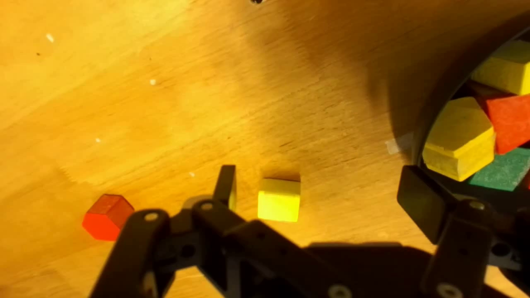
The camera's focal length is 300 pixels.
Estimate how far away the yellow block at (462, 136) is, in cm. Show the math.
True span ≈ 4.4 cm
Opposite edges: (425, 161), (488, 119)
Apparent span = sqrt((488 - 425)^2 + (161 - 119)^2) = 76 px
Distance = focal length * true span / apparent span = 300 * 4.4 / 76 = 17.4 cm
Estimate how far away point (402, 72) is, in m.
0.211
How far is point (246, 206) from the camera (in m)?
0.291
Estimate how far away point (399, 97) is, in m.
0.221
